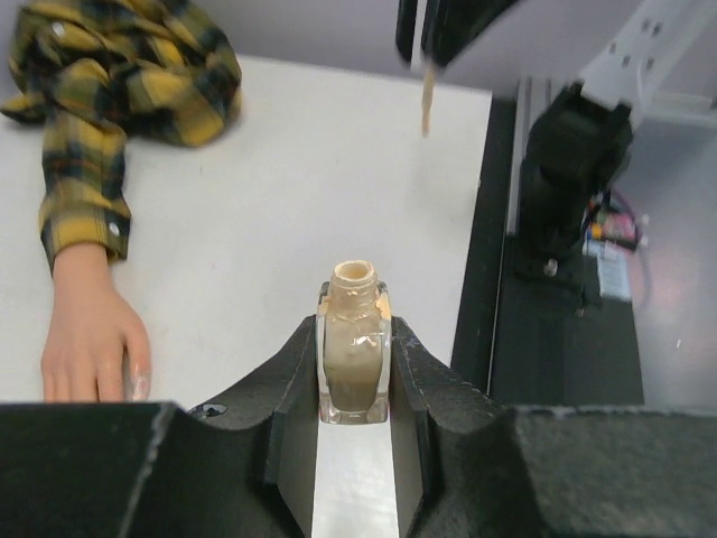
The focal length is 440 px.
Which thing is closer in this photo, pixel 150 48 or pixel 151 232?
pixel 151 232

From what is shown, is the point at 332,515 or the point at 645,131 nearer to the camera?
the point at 332,515

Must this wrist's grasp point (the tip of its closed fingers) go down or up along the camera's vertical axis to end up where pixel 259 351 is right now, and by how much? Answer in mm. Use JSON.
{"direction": "down", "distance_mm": 52}

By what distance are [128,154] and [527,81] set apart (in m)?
0.589

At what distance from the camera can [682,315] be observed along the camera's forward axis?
430mm

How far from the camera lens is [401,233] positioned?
0.495 metres

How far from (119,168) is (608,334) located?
572 mm

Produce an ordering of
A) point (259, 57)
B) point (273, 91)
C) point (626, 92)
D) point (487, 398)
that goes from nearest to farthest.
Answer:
point (487, 398) < point (626, 92) < point (273, 91) < point (259, 57)

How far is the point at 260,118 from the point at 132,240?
0.838ft

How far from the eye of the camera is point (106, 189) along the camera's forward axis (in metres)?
0.503

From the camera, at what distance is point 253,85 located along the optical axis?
0.673 meters

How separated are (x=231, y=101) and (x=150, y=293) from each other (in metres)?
0.279

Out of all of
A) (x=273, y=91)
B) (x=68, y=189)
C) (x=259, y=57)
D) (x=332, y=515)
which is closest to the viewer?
(x=332, y=515)

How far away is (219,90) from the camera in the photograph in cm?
53.9

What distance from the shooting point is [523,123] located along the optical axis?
610mm

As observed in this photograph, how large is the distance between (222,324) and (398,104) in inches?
16.41

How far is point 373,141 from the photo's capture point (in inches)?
23.28

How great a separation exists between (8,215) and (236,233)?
0.272 meters

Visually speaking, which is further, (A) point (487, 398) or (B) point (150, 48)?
(B) point (150, 48)

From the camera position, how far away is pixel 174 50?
0.607 m

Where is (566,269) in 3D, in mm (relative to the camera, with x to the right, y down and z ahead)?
(214, -7, 456)

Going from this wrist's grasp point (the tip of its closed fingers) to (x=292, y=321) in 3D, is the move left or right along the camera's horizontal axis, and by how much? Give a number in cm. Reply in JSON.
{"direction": "left", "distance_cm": 6.4}

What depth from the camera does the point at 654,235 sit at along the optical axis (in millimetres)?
493

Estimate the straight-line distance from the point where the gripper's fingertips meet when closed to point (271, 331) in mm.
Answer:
284

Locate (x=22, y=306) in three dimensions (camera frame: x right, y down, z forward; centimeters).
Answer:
(-33.5, 3.0, 43.1)

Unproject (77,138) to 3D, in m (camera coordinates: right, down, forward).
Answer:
(-0.341, -0.165, 0.523)

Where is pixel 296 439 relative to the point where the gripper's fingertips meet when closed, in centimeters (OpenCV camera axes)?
(-1.0, 1.3, -6.8)
